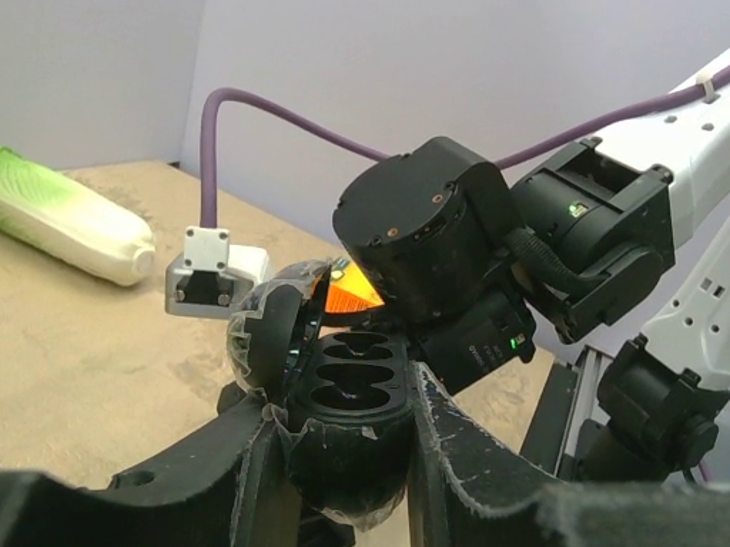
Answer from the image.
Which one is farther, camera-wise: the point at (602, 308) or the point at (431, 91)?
the point at (431, 91)
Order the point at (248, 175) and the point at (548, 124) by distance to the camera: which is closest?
the point at (548, 124)
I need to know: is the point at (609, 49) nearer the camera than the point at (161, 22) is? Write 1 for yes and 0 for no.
1
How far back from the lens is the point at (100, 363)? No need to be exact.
46 cm
